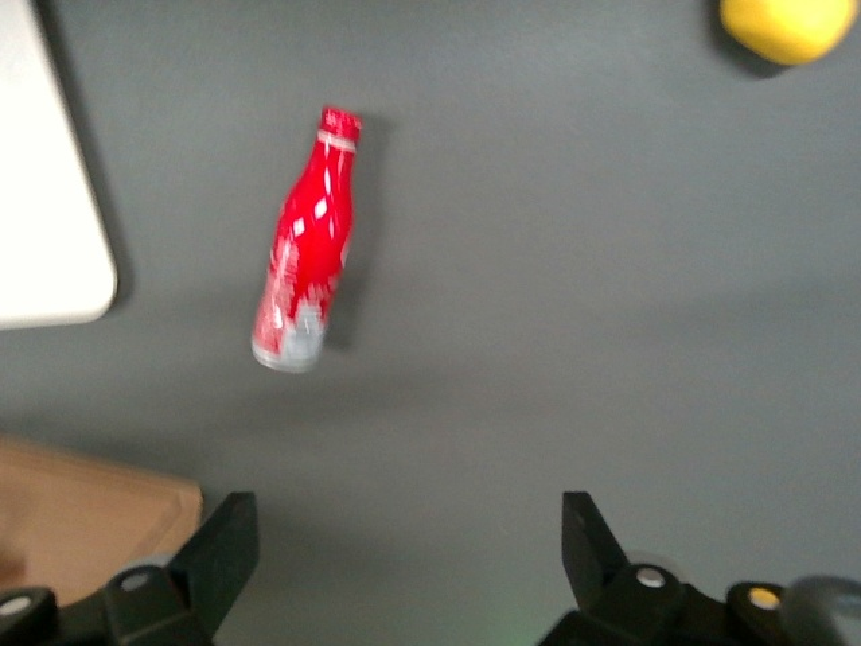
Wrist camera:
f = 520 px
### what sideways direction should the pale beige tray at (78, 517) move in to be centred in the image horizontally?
right

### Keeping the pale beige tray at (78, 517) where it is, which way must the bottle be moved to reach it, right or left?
left

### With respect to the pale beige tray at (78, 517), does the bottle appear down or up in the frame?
up

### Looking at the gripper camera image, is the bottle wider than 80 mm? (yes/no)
no

